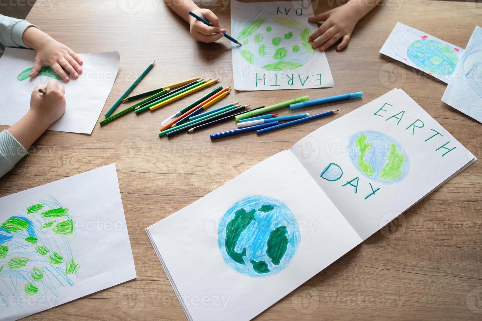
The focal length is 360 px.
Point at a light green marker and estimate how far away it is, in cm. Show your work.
Location: (270, 108)
Endpoints: (234, 118), (308, 97)
Apparent size = √((308 - 234)² + (118 - 97)²) = 77 px
Real size ≈ 14.9 cm
Depth = focal length · real size / apparent size = 360 · 14.9 / 77 = 69.7 cm
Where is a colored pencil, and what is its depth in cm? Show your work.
Location: (296, 122)
Endpoints: (257, 132), (337, 110)
Apparent size = √((337 - 257)² + (132 - 110)²) = 83 px
Real size ≈ 15.7 cm
Depth = focal length · real size / apparent size = 360 · 15.7 / 83 = 68.1 cm
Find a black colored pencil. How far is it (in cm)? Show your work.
Location: (219, 120)
Endpoints: (171, 132), (263, 105)
Apparent size = √((263 - 171)² + (132 - 105)²) = 96 px
Real size ≈ 18.2 cm
Depth = focal length · real size / apparent size = 360 · 18.2 / 96 = 68.2 cm
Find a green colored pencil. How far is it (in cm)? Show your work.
Location: (196, 120)
Endpoints: (158, 134), (238, 105)
Apparent size = √((238 - 158)² + (134 - 105)²) = 85 px
Real size ≈ 15.8 cm
Depth = focal length · real size / apparent size = 360 · 15.8 / 85 = 66.9 cm
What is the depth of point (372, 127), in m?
0.675
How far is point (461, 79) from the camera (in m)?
0.742
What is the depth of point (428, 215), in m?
0.602
